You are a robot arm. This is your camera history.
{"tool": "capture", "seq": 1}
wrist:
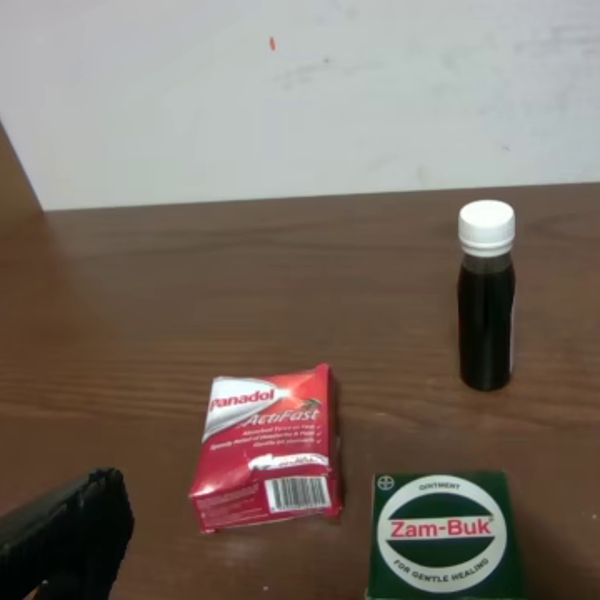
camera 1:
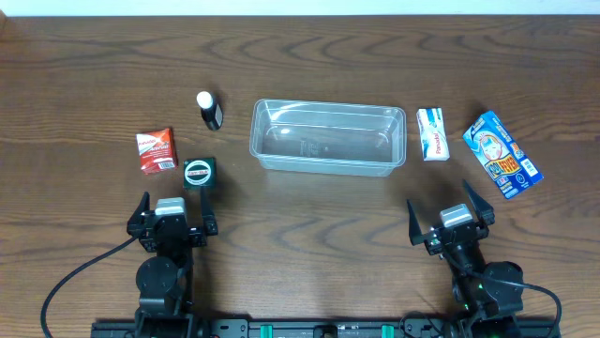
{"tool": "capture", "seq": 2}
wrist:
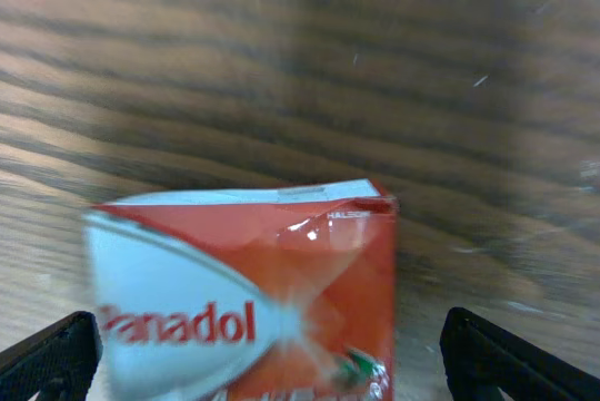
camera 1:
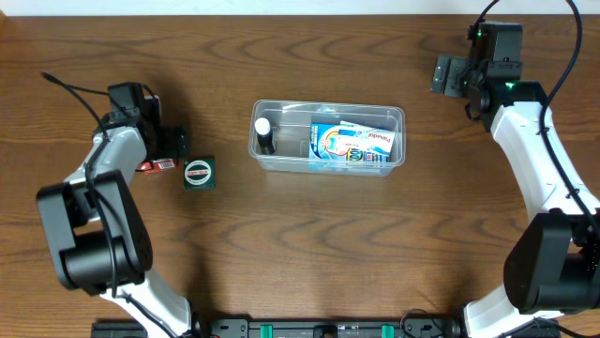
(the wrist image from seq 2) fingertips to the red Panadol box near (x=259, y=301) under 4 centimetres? Yes
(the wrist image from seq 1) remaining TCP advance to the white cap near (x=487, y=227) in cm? 20.3 centimetres
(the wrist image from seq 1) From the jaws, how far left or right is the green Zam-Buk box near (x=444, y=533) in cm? 3.2 centimetres to the right
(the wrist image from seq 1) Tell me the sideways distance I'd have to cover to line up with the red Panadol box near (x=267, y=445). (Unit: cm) 5.3 centimetres to the left
